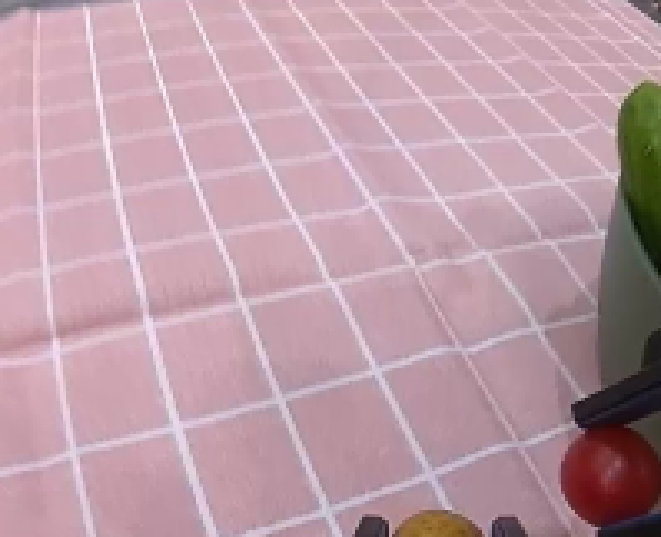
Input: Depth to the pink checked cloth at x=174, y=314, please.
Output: 273 mm
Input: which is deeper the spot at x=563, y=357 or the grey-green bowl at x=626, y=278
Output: the spot at x=563, y=357
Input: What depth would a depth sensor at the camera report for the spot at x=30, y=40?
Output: 439 mm
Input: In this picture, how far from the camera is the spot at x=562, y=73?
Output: 479 mm
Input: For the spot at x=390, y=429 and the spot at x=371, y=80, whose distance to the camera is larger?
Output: the spot at x=371, y=80
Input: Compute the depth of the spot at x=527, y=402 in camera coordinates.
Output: 257 mm
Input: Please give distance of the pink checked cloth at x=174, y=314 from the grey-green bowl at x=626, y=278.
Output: 175 mm
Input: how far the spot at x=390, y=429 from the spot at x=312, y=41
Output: 313 mm
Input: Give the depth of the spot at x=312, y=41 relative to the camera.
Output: 462 mm
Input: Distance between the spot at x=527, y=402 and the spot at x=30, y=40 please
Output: 415 mm
